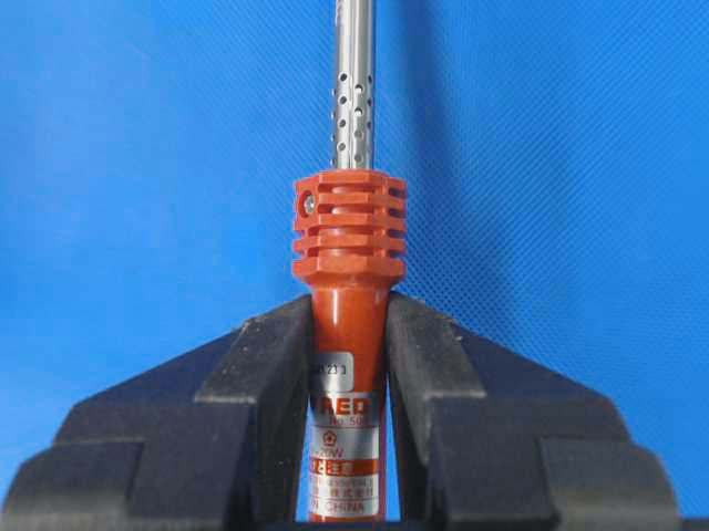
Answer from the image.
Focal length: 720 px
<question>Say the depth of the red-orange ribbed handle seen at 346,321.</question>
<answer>Maybe 0.145 m.</answer>
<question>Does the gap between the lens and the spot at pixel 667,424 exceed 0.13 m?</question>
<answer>yes</answer>
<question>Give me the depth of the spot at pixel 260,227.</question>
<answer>I'd estimate 0.176 m.</answer>
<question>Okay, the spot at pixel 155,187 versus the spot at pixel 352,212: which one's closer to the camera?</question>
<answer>I'd say the spot at pixel 352,212.</answer>
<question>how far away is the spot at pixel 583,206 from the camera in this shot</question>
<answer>Maybe 0.162 m.</answer>
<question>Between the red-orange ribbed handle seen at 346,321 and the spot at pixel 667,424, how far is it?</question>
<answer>It comes to 0.078 m.</answer>
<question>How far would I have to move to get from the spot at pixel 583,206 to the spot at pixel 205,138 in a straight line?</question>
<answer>Around 0.091 m.</answer>
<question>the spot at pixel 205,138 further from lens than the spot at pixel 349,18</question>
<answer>yes</answer>
